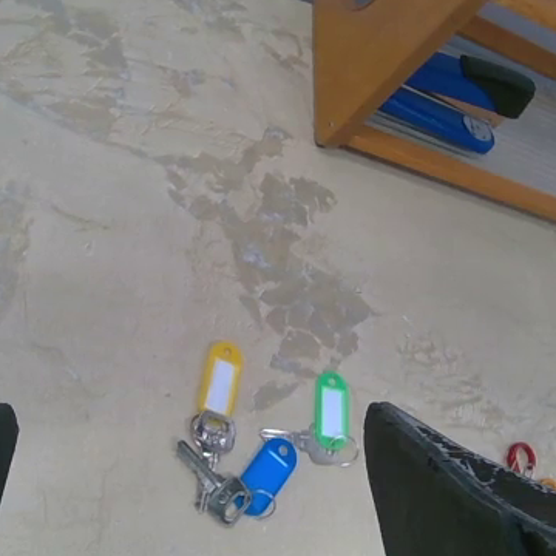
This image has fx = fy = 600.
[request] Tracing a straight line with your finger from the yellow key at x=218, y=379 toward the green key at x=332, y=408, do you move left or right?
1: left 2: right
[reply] 2
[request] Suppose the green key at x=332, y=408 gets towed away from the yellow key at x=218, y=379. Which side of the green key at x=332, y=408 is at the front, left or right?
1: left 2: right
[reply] 2
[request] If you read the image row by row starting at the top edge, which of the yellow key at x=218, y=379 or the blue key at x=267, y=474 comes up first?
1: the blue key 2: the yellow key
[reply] 2
